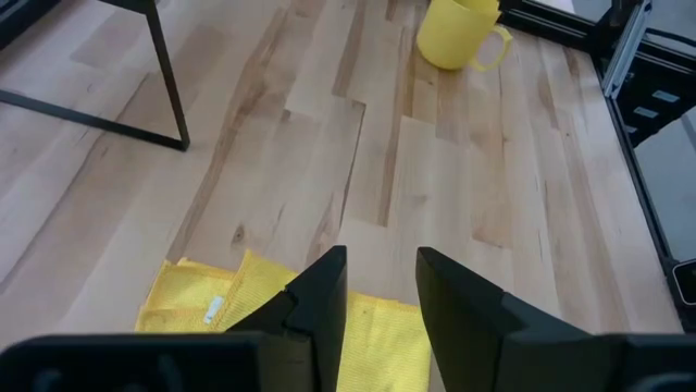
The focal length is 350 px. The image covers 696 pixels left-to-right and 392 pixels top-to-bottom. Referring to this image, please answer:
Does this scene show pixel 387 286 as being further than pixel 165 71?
Yes

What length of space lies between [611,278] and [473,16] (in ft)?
1.10

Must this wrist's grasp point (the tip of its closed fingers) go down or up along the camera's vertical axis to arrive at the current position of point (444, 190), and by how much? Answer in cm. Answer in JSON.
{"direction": "up", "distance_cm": 3.0}

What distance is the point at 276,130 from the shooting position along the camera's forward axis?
370 mm

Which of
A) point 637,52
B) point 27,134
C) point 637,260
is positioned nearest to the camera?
point 27,134

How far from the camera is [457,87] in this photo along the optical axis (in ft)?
1.58

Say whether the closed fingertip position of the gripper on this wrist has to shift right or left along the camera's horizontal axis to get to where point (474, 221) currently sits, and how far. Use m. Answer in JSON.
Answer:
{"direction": "right", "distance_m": 0.120}

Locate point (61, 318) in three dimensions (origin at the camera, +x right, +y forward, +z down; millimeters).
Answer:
(-201, 242, 82)

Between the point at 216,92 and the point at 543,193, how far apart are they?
390 millimetres

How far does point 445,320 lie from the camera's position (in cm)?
8.2

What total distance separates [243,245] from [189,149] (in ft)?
0.37

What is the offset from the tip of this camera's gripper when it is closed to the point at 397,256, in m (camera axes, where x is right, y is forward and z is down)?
(0.033, 0.218, 0.034)

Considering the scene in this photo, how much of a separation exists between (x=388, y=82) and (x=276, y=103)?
0.499 feet

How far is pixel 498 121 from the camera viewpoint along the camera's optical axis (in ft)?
1.53

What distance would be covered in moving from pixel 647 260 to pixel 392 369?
341mm

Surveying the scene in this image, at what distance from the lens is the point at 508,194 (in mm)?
401

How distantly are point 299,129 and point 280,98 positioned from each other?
0.05 m

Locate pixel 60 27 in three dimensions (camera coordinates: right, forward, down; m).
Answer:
(-0.313, 0.375, -0.185)

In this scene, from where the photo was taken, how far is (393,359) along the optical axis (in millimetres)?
270

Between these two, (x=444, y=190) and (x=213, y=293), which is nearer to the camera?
(x=213, y=293)

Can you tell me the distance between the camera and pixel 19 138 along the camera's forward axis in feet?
0.99

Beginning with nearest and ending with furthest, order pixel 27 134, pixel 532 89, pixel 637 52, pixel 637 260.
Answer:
pixel 27 134
pixel 637 260
pixel 532 89
pixel 637 52

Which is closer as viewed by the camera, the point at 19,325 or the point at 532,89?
the point at 19,325

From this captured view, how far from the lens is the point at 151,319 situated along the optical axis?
0.25 m

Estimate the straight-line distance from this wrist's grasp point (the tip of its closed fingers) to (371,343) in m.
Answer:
0.19

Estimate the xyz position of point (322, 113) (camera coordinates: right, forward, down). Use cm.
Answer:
(-3.2, 39.8, -9.7)

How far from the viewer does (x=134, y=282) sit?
26.4 cm
